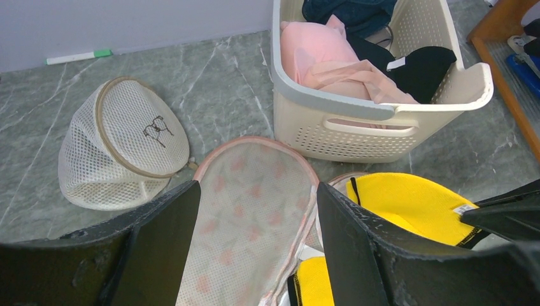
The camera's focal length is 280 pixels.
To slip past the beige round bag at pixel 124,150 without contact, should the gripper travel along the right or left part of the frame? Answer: right
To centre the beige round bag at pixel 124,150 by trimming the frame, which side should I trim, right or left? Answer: right
